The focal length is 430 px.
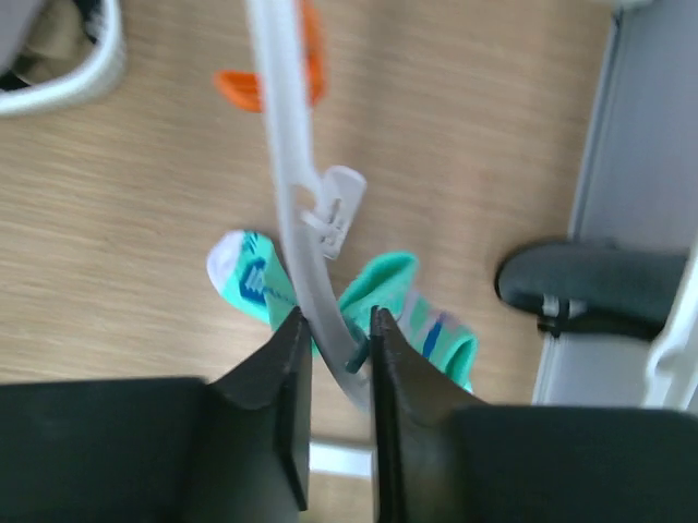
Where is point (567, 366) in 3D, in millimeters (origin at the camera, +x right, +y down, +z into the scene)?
(271, 132, 530)

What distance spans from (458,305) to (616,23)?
40.4cm

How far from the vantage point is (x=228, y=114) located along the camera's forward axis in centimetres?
47.0

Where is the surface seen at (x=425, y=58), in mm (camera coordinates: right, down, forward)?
(87, -236, 494)

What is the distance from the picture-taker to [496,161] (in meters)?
0.51

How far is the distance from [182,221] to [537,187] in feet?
1.37

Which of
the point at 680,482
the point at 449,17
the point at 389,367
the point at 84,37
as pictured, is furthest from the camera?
the point at 449,17

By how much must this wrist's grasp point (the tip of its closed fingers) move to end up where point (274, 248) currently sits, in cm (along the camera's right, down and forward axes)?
(-7.9, -3.1, 31.0)

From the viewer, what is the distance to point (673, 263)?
30.9 centimetres

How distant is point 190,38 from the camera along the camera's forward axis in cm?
46.1

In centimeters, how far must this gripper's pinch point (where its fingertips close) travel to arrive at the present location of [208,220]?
36.4

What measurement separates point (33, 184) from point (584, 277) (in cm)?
55.9

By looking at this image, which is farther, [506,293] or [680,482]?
[506,293]

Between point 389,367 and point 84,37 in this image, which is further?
point 84,37

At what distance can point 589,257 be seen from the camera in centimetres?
38.5

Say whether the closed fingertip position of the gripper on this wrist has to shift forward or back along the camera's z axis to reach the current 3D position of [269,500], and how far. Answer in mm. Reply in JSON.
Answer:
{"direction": "back", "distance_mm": 90}

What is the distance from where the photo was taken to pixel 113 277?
463 mm

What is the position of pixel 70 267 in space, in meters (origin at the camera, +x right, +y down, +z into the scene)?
(-0.303, 0.007, 0.457)

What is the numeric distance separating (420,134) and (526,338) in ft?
0.92

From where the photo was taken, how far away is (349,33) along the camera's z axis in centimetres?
48.2

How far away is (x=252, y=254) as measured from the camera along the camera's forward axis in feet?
1.47

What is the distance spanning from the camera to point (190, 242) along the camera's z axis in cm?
47.1

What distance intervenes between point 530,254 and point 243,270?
0.31m

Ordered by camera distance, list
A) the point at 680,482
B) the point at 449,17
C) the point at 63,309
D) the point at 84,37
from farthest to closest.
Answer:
the point at 449,17
the point at 63,309
the point at 84,37
the point at 680,482

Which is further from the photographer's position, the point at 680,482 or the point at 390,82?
the point at 390,82

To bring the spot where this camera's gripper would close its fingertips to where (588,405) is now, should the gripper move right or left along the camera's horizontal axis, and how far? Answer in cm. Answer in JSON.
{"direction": "right", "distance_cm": 2.1}

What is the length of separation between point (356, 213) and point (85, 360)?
13.37 inches
